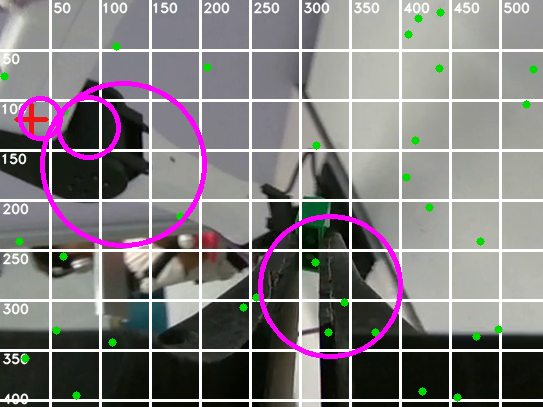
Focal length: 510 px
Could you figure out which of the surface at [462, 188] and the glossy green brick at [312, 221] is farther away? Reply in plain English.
Of the surface at [462, 188] and the glossy green brick at [312, 221], the more distant from the viewpoint is the surface at [462, 188].
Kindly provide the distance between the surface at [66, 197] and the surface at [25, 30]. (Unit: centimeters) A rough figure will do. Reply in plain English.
distance from the surface at [66, 197] to the surface at [25, 30] is roughly 17cm
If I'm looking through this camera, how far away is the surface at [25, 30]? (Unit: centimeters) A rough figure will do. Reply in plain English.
Looking through the camera, the surface at [25, 30] is about 33cm away.
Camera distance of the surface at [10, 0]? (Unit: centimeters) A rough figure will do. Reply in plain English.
In camera coordinates, the surface at [10, 0] has a depth of 32cm.
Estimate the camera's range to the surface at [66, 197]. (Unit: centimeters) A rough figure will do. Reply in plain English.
Judging by eye, the surface at [66, 197] is 46cm from the camera.
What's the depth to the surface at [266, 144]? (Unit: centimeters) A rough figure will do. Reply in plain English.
The camera is separated from the surface at [266, 144] by 97cm.
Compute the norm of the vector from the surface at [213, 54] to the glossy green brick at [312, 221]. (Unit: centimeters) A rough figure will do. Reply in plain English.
The distance from the surface at [213, 54] to the glossy green brick at [312, 221] is 73cm.
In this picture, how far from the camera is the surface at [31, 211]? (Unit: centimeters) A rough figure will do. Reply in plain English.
The surface at [31, 211] has a depth from the camera of 90cm.
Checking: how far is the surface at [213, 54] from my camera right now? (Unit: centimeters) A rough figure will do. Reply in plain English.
The distance from the camera to the surface at [213, 54] is 82cm.
